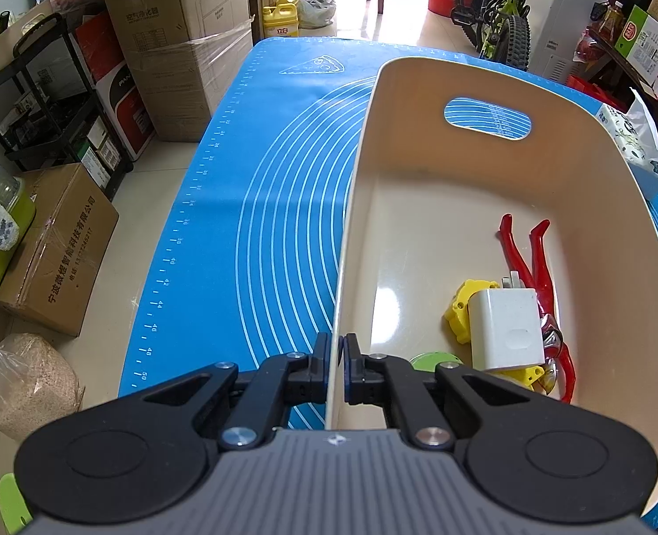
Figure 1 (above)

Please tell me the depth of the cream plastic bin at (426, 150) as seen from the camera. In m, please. Around 0.272 metres.
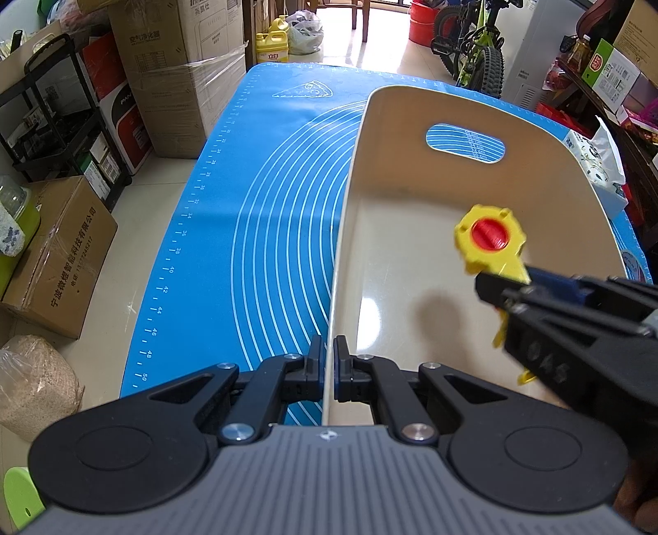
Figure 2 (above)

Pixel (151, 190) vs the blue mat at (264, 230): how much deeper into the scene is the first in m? That's about 0.598 metres.
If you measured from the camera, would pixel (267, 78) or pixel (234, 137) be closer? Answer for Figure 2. The nearer one is pixel (234, 137).
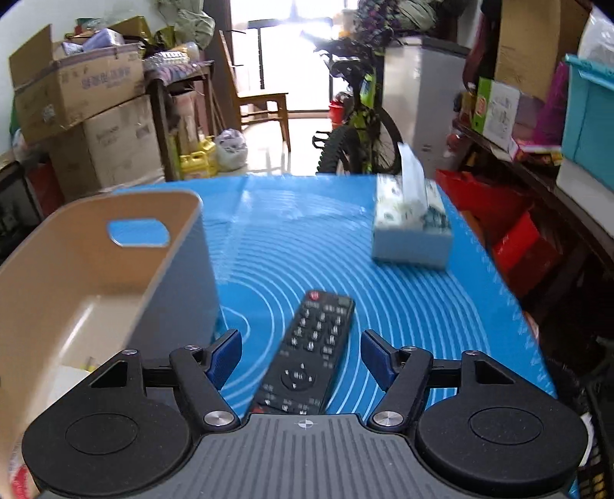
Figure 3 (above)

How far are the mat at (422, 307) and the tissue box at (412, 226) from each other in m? That's roughly 0.086 metres.
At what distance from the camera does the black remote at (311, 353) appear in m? It's about 0.219 metres away.
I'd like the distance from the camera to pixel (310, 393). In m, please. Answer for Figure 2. Close to 0.091 metres.
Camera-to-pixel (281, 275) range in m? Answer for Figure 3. About 0.315 metres.
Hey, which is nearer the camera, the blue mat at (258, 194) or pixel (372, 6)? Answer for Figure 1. That's the blue mat at (258, 194).
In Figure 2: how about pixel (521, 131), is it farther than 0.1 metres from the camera yes
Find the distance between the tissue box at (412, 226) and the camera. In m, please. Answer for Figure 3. Maybe 0.291 metres.
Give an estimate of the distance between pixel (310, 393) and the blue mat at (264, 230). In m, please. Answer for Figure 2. I get 0.210 metres.
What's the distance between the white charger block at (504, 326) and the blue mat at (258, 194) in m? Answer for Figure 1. They're about 0.229 metres apart.
